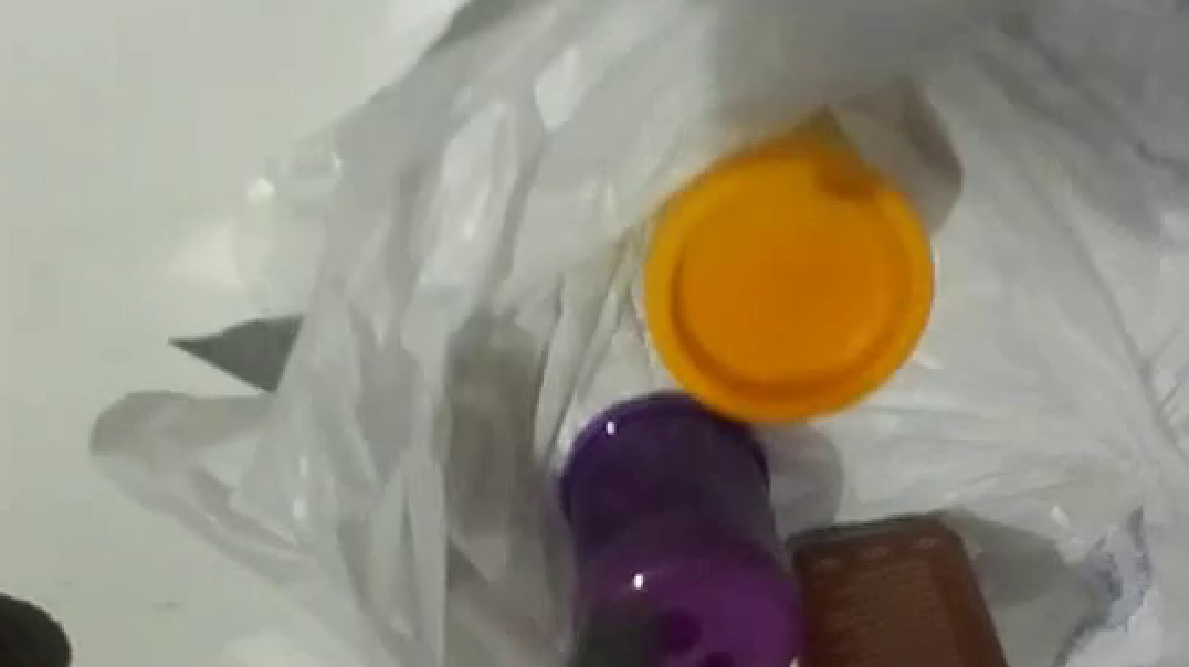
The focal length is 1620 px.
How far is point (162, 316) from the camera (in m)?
0.324
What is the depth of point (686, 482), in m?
0.328
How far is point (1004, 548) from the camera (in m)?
0.377
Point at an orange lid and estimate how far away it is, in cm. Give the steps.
Position in the image: (794, 263)
Edges: (663, 357), (912, 208)
Size in the image = sqrt((912 - 663)^2 + (357 - 208)^2) = 290 px
Actual size: about 5.0 cm
Depth = focal length * actual size / size in the image = 1620 * 5.0 / 290 = 27.9 cm
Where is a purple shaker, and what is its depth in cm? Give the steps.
Position in the image: (666, 469)
Edges: (576, 583), (776, 534)
Size in the image = sqrt((776 - 576)^2 + (583 - 534)^2) = 206 px
Actual size: about 4.0 cm
Depth = focal length * actual size / size in the image = 1620 * 4.0 / 206 = 31.5 cm
